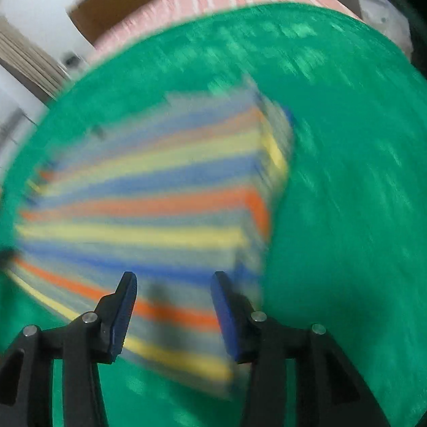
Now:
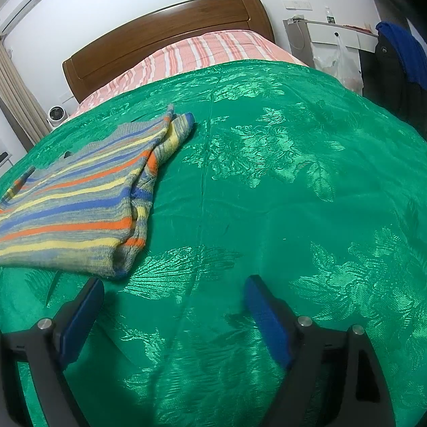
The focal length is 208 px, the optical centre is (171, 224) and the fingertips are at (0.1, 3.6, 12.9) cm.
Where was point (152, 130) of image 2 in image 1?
[238, 125]
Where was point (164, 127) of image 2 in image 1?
[258, 129]
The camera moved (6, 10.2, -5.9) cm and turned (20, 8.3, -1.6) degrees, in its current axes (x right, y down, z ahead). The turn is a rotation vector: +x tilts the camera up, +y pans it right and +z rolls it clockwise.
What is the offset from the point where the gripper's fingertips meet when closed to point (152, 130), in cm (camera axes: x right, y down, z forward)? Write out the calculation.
In image 1: (238, 125)
Lens distortion: large, but it mostly cancels out here
Without the rotation = (238, 125) rotated by (-20, -8.3, 1.6) degrees = (203, 207)
Disparity in y = 207 - 130 = 77 px
Pixels from centre = 207 - 224 = -17 px
Depth = (focal length · move down - pixels from centre · move ahead) / disparity = (208 · 10.2 - (-17) · (-5.9)) / 77 = (2121.6 - 100.3) / 77 = 2021.3 / 77 = 26.3 cm
Right of the camera ≈ -2.6 cm
Down from the camera ≈ -12.8 cm
Offset = (right, down, depth) - fingertips = (-2.6, -12.8, 26.3) - (0.1, 3.6, 12.9) = (-2.7, -16.4, 13.4) cm
Is that point where the fingertips would close? no
